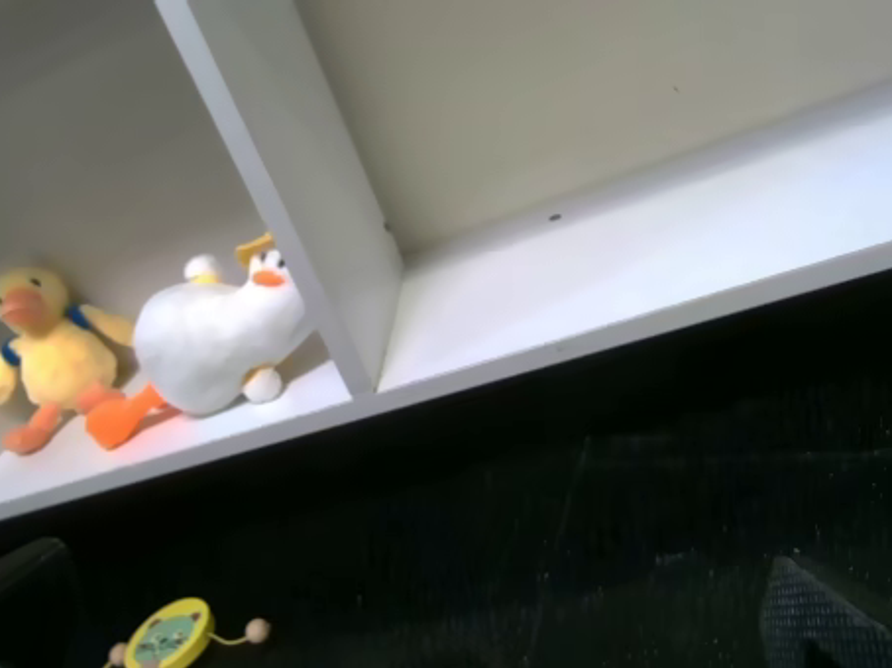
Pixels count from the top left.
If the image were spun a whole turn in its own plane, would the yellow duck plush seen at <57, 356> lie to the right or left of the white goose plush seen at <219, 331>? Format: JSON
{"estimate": "left"}
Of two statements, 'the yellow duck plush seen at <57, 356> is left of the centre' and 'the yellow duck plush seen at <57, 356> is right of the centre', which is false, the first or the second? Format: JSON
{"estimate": "the second"}
